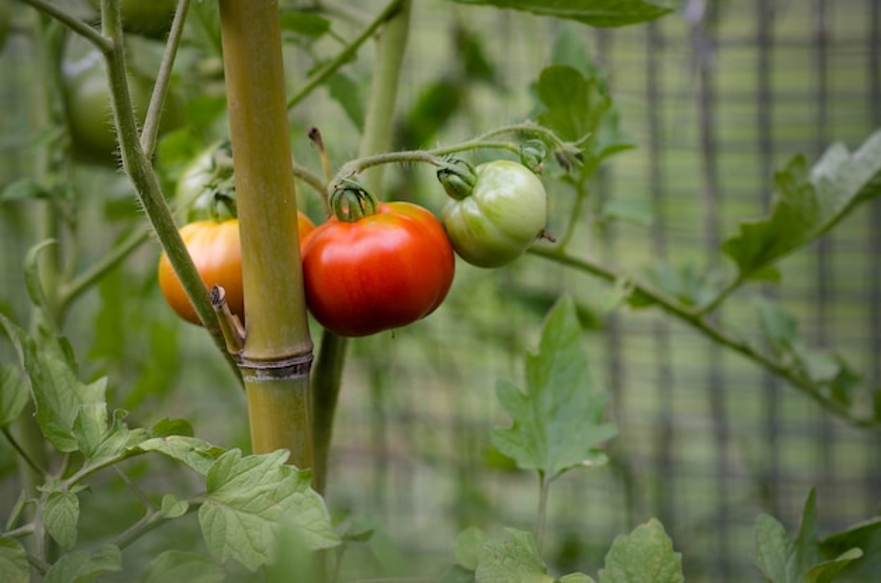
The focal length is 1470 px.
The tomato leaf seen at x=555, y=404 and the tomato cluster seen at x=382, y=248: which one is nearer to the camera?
the tomato cluster
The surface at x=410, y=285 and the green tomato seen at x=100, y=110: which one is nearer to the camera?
the surface at x=410, y=285
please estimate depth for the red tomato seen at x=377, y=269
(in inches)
23.7 in
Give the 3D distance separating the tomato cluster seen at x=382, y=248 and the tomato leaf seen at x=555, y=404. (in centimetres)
15.8 cm
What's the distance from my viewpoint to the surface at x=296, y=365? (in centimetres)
60.2 cm
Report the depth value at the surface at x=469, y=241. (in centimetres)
62.1 cm
